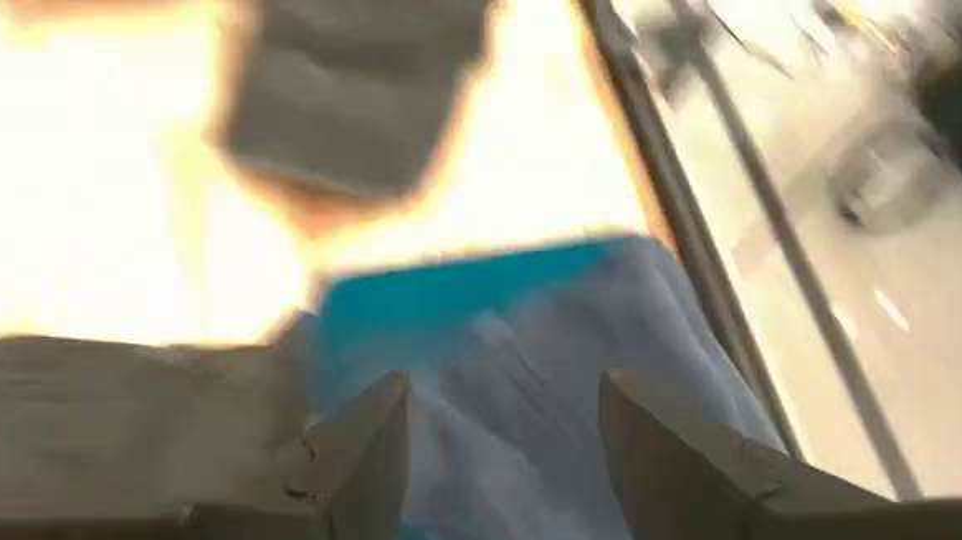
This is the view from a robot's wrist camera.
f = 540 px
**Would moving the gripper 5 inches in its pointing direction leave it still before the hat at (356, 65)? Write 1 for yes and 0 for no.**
1

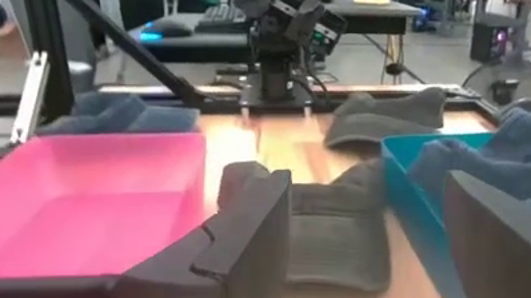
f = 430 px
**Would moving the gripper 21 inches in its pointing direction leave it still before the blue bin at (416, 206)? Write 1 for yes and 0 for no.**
0

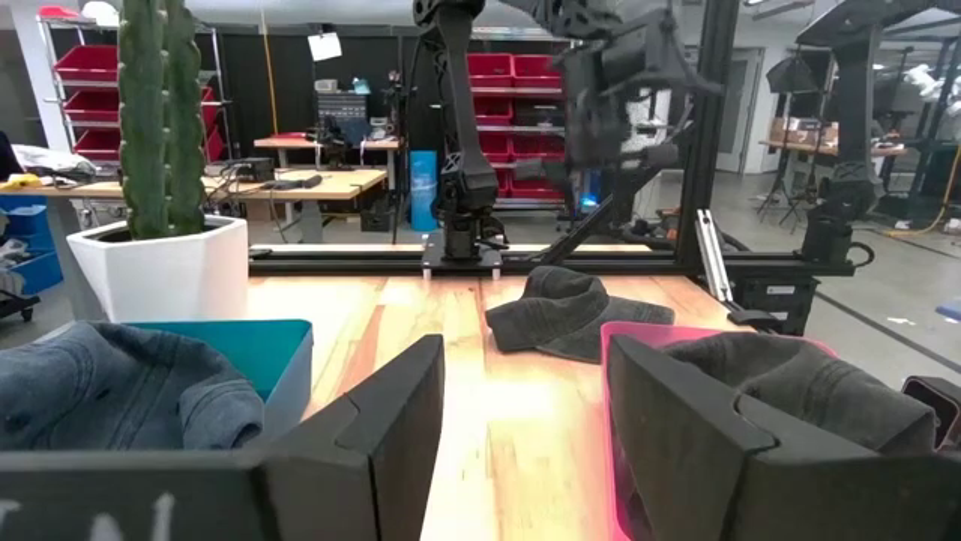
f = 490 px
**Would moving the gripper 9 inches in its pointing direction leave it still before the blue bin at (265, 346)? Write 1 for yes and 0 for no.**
1

